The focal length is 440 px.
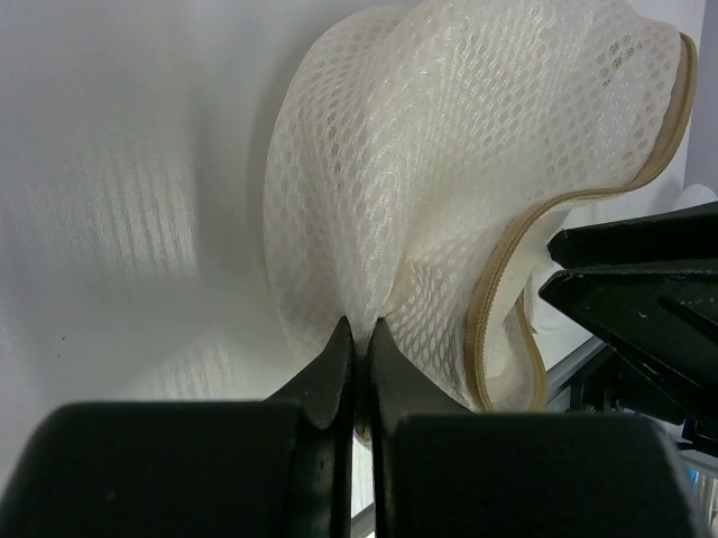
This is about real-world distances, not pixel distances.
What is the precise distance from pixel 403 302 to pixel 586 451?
0.10 m

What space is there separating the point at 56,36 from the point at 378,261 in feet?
0.33

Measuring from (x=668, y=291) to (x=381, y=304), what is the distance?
91 millimetres

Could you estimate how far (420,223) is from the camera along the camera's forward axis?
14.3 centimetres

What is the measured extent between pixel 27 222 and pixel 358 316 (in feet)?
0.30

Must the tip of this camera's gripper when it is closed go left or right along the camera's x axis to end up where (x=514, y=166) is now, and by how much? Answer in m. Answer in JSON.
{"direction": "right", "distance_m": 0.052}

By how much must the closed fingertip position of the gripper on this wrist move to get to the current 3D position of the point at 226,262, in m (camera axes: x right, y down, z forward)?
(-0.046, -0.021, 0.002)

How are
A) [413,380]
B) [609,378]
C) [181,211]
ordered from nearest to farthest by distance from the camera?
[413,380] → [181,211] → [609,378]

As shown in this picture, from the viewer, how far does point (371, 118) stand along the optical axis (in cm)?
12.1

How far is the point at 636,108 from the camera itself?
0.14m

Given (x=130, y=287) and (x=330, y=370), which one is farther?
(x=130, y=287)

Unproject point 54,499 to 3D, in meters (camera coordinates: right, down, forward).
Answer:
(-0.022, 0.016, 0.031)

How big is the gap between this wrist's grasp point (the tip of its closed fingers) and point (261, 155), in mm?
69

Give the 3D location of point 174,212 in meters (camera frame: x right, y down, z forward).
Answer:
(-0.060, -0.018, 0.137)

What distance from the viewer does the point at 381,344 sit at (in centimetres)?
11.6

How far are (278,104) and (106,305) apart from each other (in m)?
0.09

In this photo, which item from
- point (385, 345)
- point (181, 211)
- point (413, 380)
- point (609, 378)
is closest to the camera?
point (413, 380)

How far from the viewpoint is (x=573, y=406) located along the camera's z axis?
0.39 metres

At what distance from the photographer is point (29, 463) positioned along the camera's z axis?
0.03 metres

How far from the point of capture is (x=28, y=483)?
3.2cm

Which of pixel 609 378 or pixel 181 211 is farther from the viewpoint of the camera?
pixel 609 378

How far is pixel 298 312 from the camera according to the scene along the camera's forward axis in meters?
0.15

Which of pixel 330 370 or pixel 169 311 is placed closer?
pixel 330 370

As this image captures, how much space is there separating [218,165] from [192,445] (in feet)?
0.41

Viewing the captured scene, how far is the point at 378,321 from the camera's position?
13.7 cm

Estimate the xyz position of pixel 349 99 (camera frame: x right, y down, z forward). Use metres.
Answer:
(-0.005, -0.050, 0.126)

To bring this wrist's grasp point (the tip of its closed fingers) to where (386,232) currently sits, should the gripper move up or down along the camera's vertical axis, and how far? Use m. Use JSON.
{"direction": "up", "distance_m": 0.030}
